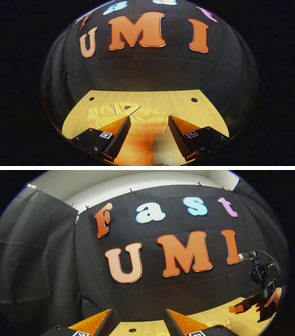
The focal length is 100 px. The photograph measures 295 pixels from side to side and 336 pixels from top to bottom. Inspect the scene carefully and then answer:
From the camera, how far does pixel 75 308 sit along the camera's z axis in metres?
0.565

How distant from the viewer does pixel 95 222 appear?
2.941 feet

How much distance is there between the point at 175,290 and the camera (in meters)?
0.668

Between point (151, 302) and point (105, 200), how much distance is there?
1277 millimetres

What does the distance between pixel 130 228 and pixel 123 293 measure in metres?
0.598

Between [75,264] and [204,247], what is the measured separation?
115.1 cm

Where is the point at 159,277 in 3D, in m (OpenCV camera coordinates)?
(0.088, 0.195, 0.703)

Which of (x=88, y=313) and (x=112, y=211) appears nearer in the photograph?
(x=88, y=313)

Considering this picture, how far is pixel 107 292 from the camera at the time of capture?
0.704 metres

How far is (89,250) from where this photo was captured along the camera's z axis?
32.20 inches

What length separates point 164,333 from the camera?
41.7 centimetres

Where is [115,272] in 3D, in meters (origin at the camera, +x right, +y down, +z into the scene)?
(-0.246, 0.172, 0.735)

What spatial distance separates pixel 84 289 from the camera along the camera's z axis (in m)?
0.721

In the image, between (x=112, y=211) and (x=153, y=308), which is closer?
(x=153, y=308)

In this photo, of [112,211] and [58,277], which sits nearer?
[58,277]

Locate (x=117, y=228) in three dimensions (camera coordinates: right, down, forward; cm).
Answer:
(-26.0, -25.5, 84.0)

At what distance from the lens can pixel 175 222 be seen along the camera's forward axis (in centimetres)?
79.7

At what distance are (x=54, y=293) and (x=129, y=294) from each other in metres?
0.623

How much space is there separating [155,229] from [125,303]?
0.708 m

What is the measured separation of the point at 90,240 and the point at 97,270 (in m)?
0.341

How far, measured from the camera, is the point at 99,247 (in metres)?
0.811
